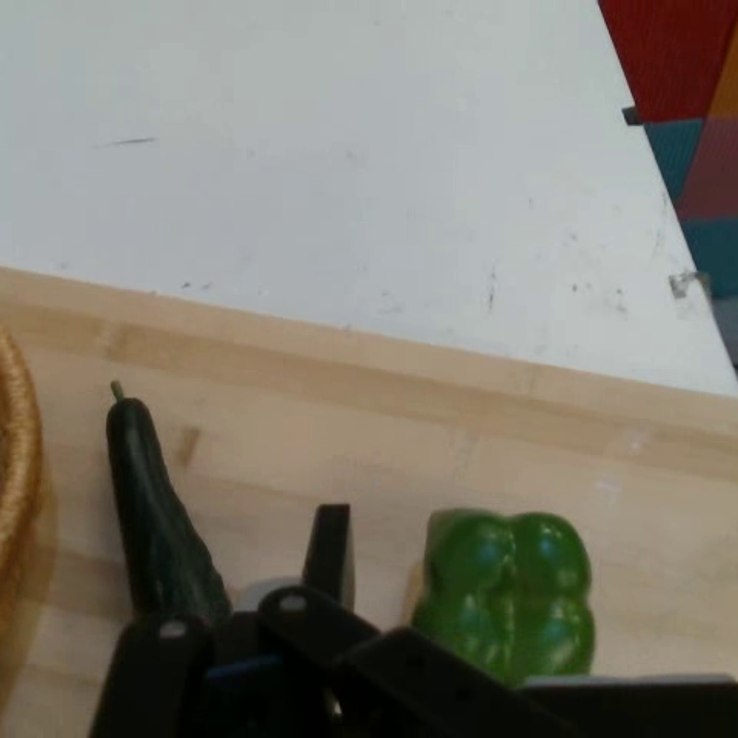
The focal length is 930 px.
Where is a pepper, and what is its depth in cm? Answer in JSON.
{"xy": [506, 594], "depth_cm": 29.7}
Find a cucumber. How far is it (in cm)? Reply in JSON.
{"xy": [160, 506], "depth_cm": 37.6}
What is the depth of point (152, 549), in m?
0.363
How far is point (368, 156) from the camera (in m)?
0.541
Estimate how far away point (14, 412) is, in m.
0.346
